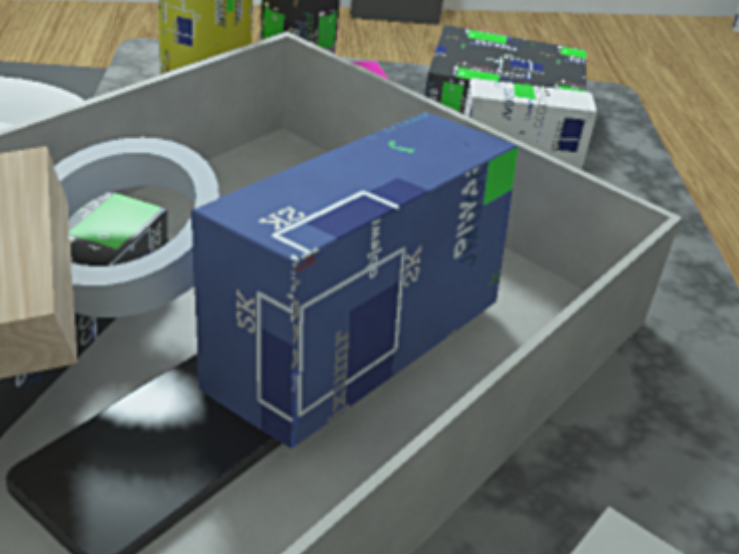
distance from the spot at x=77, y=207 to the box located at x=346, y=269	16.6 centimetres.
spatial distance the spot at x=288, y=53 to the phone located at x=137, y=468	33.6 centimetres.
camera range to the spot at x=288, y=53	65.4 centimetres.
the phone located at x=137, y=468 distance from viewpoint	42.2 centimetres.
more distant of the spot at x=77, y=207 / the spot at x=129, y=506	The spot at x=77, y=207.
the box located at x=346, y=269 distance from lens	41.0 centimetres.
